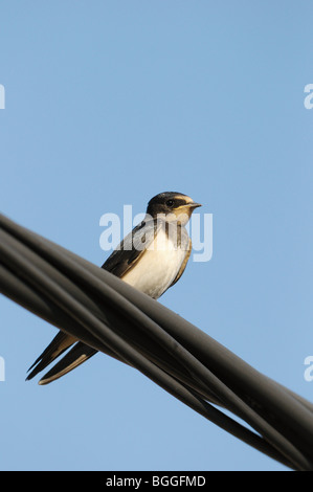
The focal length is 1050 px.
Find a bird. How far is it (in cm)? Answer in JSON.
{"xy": [137, 269], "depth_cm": 65.6}
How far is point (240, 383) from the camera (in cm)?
36.6
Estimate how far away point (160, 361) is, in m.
0.37
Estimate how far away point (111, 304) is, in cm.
36.6
